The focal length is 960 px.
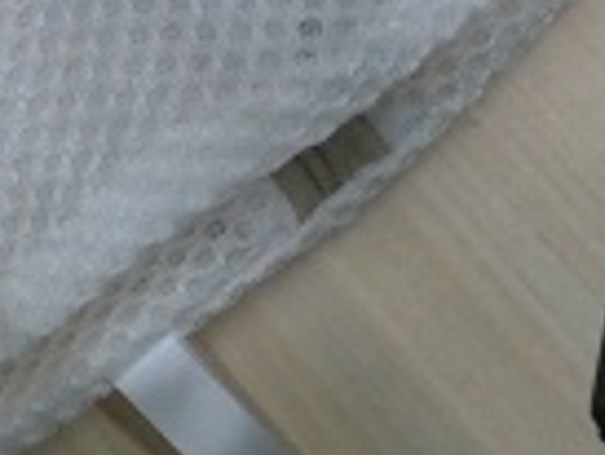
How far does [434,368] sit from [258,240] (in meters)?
0.03

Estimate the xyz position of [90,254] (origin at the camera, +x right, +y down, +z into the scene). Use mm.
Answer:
(-28, 4, 124)

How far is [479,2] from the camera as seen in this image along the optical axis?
13.4cm

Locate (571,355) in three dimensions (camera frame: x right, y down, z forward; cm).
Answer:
(3.6, 1.7, 14.2)

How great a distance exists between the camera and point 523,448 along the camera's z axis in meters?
0.14

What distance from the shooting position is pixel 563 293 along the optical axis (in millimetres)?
143

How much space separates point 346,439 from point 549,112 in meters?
0.06

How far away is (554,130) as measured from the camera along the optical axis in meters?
0.15

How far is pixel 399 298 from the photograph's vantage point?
0.14 meters

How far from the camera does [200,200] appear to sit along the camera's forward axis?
126 mm

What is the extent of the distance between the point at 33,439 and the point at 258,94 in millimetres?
56

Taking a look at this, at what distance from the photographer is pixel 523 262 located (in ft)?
0.47

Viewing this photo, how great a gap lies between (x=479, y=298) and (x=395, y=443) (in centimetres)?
2.3

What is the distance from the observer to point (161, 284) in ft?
0.43

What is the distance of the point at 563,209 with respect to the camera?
14.5cm

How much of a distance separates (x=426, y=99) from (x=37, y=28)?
56mm

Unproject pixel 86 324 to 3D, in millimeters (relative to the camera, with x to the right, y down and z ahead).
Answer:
(-30, 13, 130)
